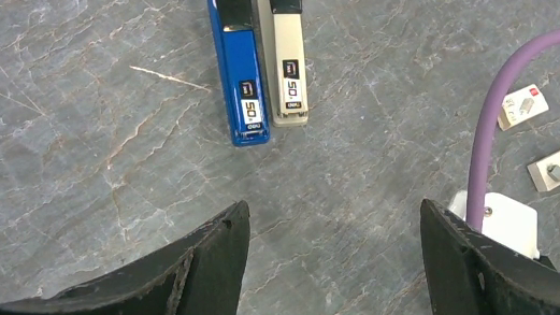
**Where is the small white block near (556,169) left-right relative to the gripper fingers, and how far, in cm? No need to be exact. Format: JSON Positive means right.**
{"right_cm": 22}

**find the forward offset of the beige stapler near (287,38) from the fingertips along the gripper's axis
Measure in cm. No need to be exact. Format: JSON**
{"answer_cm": 22}

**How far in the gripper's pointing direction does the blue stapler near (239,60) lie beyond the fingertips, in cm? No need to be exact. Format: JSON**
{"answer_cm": 19}

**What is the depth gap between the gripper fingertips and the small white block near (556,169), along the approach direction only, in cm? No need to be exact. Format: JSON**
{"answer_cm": 19}

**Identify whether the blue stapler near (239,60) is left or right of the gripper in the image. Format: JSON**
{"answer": "left"}

